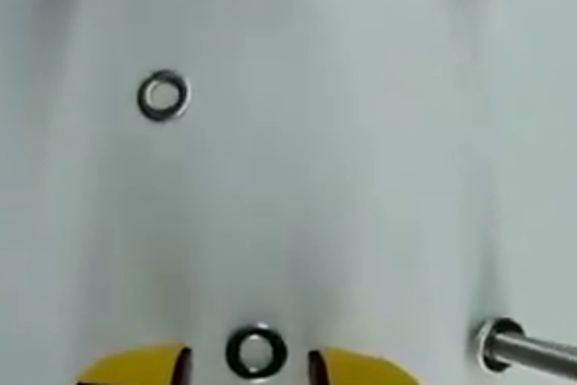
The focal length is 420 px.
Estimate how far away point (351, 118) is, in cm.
14.0
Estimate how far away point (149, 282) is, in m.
0.13
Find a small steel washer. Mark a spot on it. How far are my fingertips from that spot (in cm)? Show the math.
Where the fingertips would meet: pixel (245, 360), depth ~ 12.5 cm
Small steel washer: pixel (163, 78), depth ~ 14.9 cm
Ahead = object depth - fingertip depth = 14.9 - 12.5 = 2.4 cm
Right of the fingertips ~ -2.9 cm
Down from the fingertips ~ -9.4 cm
Total distance = sqrt(ahead**2 + right**2 + down**2) = sqrt(2.4**2 + (-2.9)**2 + (-9.4)**2) = 10.1 cm
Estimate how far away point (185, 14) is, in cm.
15.4
